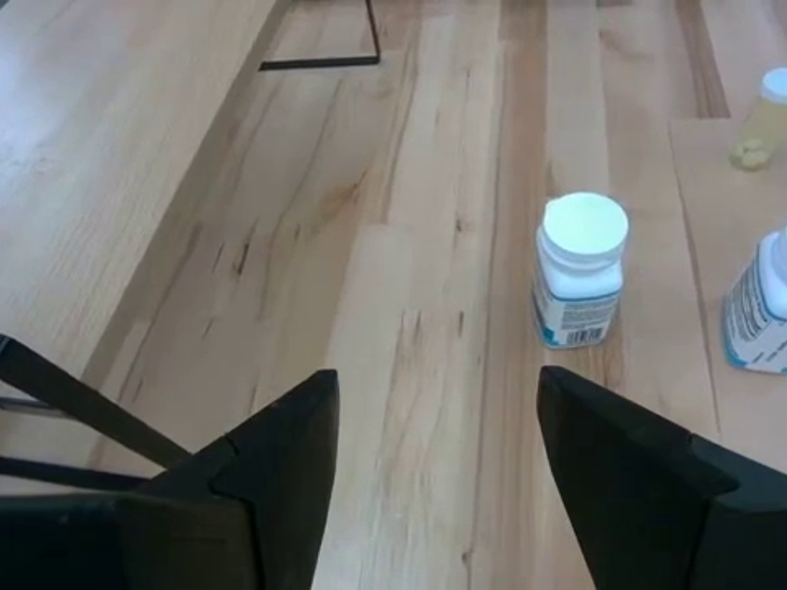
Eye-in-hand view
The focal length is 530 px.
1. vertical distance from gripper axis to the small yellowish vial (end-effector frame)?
6.6 centimeters up.
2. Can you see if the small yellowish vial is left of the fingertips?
Nope.
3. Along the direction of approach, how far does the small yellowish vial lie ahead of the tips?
Around 23.5 centimeters.
